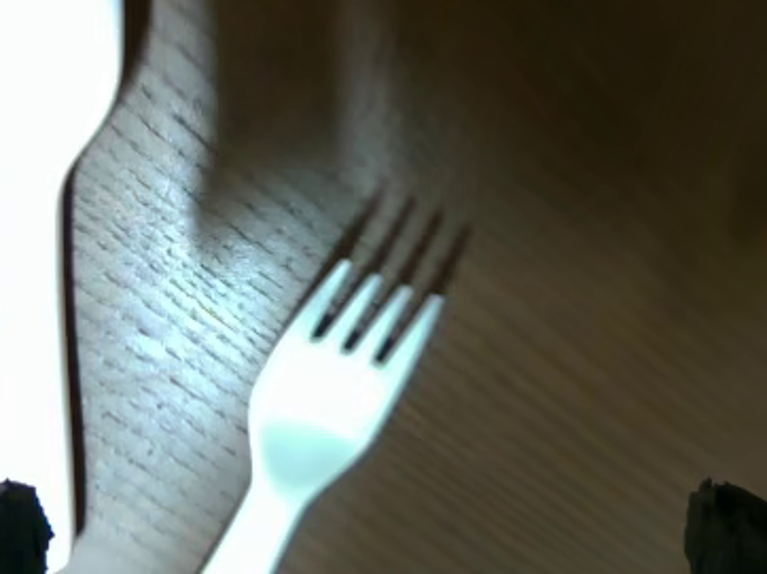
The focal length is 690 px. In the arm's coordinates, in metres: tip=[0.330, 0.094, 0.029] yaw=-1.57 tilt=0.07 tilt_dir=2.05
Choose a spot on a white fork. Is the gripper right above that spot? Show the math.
White fork: at (327, 390)
Where the gripper would land: (367, 366)
Error right in the image: about -0.007 m
Error up in the image: about -0.007 m
Image right, in the arm's axes = (cos(yaw), sin(yaw)) = (cos(-1.57), sin(-1.57)) = (0.001, -1.000)
Image up, in the arm's axes = (-sin(yaw), cos(yaw)) = (1.000, 0.001)
Move = error right * image right + error up * image up = -0.007 * (0.001, -1.000) + (-0.007) * (1.000, 0.001) = (-0.007, 0.007) m
Goal = tip + move = (0.330, 0.094) + (-0.007, 0.007) = (0.323, 0.101) m
Length of the move = sqrt((-0.007)^2 + 0.007^2) = 0.010 m
Lined up (within 0.02 m)? 0.010 < 0.02, so yes
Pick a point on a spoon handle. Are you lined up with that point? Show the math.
Spoon handle: at (26, 401)
Where the gripper would land: (367, 366)
Error right in the image: about -0.070 m
Error up in the image: about -0.016 m
Image right, in the arm's axes = (cos(yaw), sin(yaw)) = (cos(-1.57), sin(-1.57)) = (0.001, -1.000)
Image up, in the arm's axes = (-sin(yaw), cos(yaw)) = (1.000, 0.001)
Move = error right * image right + error up * image up = -0.070 * (0.001, -1.000) + (-0.016) * (1.000, 0.001) = (-0.016, 0.070) m
Goal = tip + move = (0.330, 0.094) + (-0.016, 0.070) = (0.314, 0.164) m
Length of the move = sqrt((-0.016)^2 + 0.070^2) = 0.072 m
Lined up (within 0.02 m)? 0.072 >= 0.02, so no
